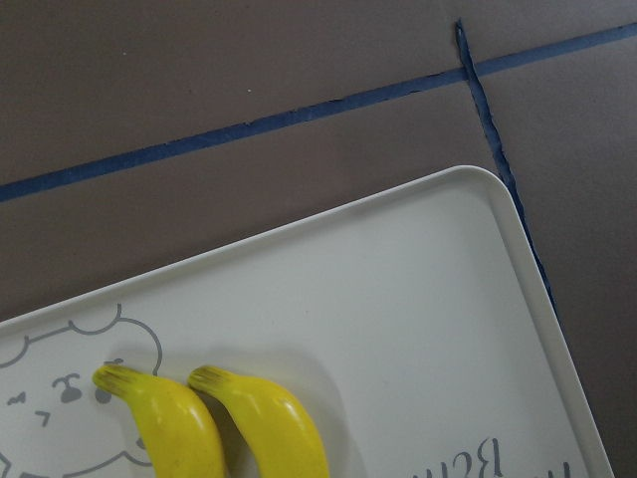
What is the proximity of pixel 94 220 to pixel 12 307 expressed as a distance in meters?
0.069

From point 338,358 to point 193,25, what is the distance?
24.0 cm

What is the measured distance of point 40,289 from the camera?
0.278 m

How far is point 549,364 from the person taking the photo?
1.063ft

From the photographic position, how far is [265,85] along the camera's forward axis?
0.312 m

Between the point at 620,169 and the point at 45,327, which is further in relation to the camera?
the point at 620,169

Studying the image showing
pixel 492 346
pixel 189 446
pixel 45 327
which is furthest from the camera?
pixel 492 346

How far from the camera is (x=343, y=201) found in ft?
1.029

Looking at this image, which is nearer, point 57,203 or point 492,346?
point 57,203

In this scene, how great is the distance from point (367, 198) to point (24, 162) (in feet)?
0.705

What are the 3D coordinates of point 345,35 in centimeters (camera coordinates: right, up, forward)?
(1.9, 14.5, 32.4)

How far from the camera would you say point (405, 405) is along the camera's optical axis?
306mm

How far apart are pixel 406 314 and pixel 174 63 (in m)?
0.226

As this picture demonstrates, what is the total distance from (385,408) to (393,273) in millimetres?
89

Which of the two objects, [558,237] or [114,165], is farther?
[558,237]

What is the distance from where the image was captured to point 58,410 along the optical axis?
0.890ft

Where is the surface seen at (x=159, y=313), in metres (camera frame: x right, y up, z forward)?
(-0.099, -0.044, 0.287)

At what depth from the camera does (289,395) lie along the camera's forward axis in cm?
27.1

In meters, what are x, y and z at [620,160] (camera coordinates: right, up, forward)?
(0.230, 0.062, 0.352)

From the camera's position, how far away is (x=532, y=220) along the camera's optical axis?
335mm

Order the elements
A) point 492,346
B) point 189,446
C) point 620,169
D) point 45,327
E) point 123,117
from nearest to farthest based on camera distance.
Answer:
point 189,446 → point 45,327 → point 123,117 → point 492,346 → point 620,169

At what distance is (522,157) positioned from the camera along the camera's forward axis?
33.8 cm

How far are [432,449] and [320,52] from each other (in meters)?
0.279
